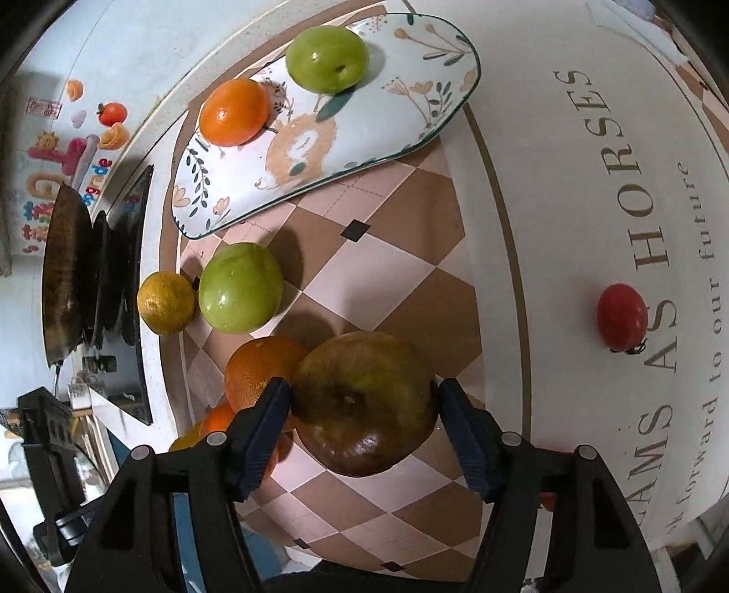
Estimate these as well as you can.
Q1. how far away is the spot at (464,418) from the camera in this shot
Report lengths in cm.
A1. 8.5cm.

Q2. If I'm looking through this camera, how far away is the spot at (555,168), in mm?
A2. 111mm.

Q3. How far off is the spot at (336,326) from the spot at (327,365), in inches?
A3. 2.2in.

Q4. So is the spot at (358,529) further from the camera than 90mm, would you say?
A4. Yes.

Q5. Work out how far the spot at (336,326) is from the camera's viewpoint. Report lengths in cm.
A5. 16.4cm.

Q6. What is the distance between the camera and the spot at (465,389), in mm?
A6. 133mm.

